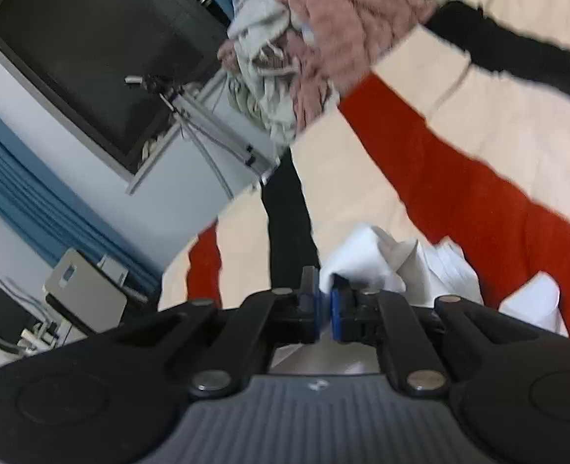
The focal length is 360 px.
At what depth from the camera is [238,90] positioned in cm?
136.6

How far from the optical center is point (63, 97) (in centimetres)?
164.0

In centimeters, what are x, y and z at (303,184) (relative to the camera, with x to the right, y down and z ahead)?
(2.8, -7.1, 55.0)

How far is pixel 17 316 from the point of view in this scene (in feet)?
4.720

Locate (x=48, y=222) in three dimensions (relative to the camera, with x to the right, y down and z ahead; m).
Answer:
(-1.331, -0.008, 1.753)

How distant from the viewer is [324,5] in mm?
935

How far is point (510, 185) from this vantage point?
0.263m

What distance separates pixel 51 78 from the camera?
62.24 inches

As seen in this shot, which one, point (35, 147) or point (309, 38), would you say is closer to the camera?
point (309, 38)

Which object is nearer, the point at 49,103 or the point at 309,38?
the point at 309,38

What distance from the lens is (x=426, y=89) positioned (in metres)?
0.446

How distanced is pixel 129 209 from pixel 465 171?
1.877 metres

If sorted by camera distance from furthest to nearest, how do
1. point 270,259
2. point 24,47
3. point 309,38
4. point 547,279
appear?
point 24,47 → point 309,38 → point 270,259 → point 547,279

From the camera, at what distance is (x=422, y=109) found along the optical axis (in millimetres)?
428

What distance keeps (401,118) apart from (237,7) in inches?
44.38

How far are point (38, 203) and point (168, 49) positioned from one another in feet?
3.583

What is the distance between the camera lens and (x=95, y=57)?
1.573 meters

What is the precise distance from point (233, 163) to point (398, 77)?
3.856 ft

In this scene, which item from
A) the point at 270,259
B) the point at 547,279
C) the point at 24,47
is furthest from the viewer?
the point at 24,47

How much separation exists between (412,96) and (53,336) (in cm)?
184.9

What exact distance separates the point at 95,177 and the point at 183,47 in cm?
82.8

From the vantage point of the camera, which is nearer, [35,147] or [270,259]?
[270,259]

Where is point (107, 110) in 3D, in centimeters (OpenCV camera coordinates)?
(-96.0, -60.9, 171.1)
